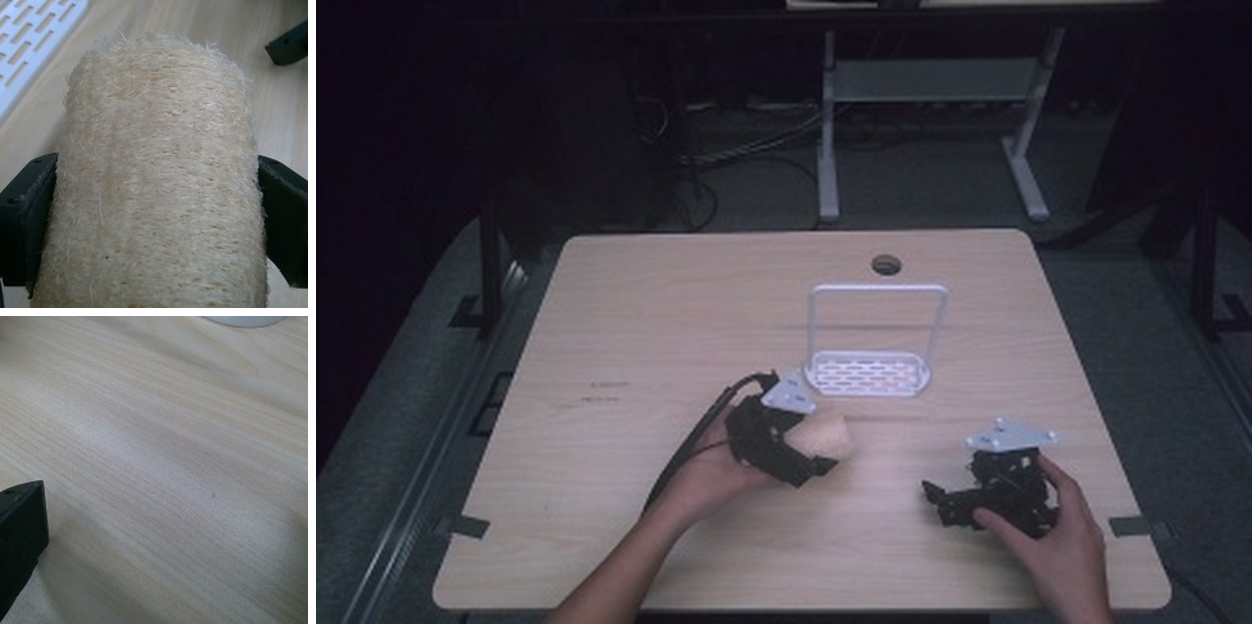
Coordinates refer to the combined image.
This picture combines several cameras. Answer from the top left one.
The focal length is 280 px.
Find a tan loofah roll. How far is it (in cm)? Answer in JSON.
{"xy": [161, 167], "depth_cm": 5.5}
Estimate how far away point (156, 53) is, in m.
0.06
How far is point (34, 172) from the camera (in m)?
0.08
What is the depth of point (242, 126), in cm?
6.6
